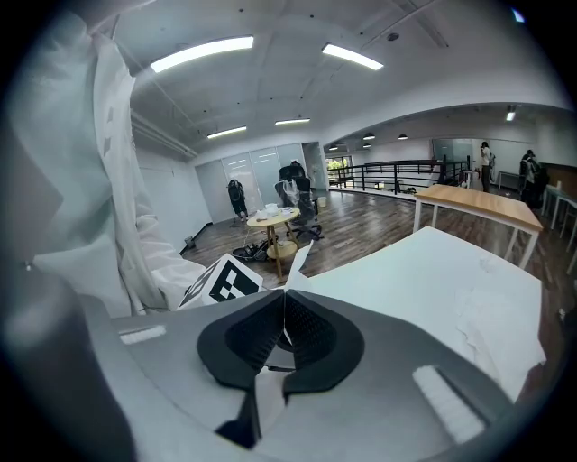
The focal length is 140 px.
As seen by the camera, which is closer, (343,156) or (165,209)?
(165,209)

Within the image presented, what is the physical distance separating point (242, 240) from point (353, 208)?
258.5 centimetres

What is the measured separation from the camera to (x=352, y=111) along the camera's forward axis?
2.961 m

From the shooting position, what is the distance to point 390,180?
336.5 cm

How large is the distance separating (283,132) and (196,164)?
11.126ft

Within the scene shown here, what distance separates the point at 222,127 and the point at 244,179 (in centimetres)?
193.3

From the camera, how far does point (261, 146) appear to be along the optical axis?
172.73 inches

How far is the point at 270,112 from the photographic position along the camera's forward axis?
3.633m

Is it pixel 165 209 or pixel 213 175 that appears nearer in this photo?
pixel 165 209

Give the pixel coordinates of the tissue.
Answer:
(298, 263)

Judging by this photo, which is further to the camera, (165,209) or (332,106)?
(332,106)

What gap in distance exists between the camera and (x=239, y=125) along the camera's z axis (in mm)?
3853

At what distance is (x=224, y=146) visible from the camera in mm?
4123

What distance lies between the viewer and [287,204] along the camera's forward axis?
1803 millimetres

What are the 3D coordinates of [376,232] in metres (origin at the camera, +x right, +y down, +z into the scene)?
(1.340, 0.076, 1.861)

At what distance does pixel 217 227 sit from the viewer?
415.5cm

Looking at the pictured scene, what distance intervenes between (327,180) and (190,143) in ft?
17.087

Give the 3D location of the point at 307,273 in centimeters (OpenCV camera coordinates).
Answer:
(21.9, 52.4, 147.5)
